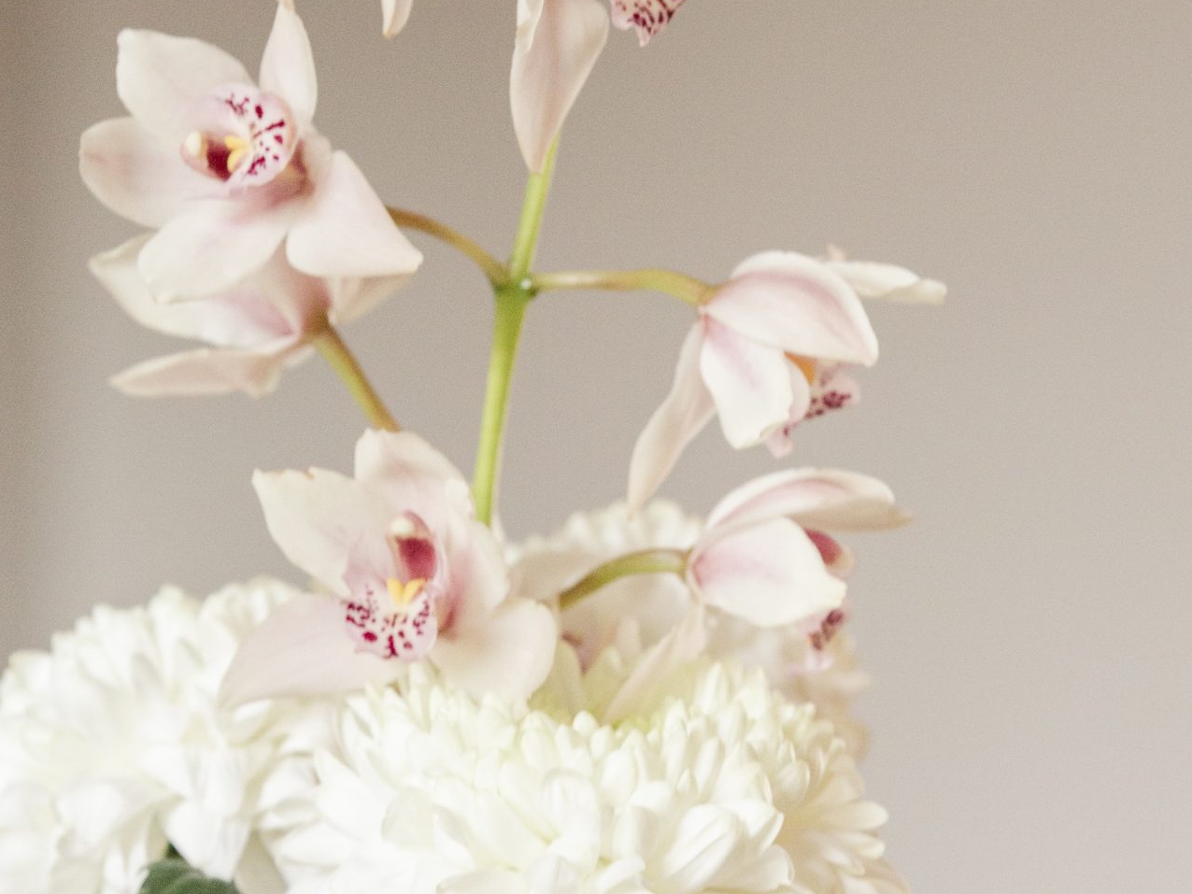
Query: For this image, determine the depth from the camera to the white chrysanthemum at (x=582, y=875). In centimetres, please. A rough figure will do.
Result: 70
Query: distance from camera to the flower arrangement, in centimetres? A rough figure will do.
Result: 77
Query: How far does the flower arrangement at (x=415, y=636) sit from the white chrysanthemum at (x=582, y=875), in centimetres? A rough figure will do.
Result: 9
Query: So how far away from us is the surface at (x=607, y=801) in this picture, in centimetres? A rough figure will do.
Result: 71
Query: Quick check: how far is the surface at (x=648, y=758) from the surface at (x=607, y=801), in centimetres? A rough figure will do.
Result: 2
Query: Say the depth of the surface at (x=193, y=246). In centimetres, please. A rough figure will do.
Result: 79
